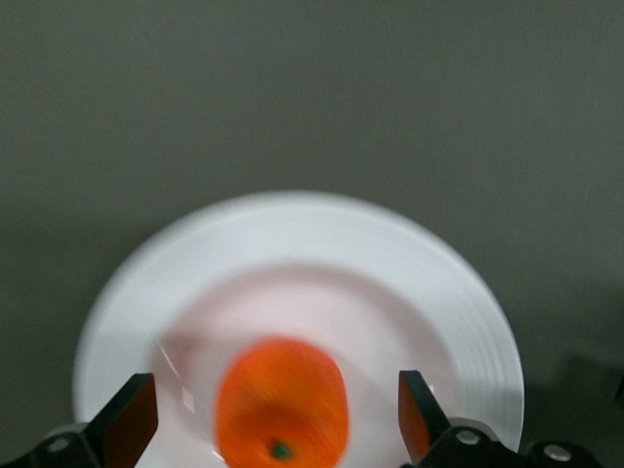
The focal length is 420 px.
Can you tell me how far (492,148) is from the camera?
8.38 inches

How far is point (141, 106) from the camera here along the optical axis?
8.23 inches

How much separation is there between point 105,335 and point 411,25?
21.1cm

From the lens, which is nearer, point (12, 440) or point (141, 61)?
point (141, 61)

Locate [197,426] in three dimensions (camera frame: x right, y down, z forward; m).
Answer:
(-0.064, 0.107, 0.227)

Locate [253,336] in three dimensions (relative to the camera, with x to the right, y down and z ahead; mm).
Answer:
(-32, 55, 222)

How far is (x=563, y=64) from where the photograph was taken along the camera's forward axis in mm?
206

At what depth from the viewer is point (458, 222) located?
0.720 ft

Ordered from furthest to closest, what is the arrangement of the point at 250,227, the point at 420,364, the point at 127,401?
the point at 420,364 → the point at 250,227 → the point at 127,401

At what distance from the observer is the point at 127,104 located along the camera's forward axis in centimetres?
20.9

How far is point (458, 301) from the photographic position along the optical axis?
199mm

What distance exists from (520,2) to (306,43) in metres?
0.104

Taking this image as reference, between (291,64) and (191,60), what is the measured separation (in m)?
0.050

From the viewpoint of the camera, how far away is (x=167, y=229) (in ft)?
0.726

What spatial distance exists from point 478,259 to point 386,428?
10.7cm

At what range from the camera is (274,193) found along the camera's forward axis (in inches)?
8.57

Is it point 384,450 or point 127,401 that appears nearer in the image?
point 127,401

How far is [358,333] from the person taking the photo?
22.2 cm

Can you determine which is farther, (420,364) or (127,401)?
(420,364)

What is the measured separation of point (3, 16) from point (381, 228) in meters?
0.211

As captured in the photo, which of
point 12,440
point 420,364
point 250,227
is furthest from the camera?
point 12,440

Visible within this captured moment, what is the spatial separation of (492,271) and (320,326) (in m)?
0.097

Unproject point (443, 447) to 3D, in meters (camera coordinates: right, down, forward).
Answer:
(0.033, 0.053, 0.101)
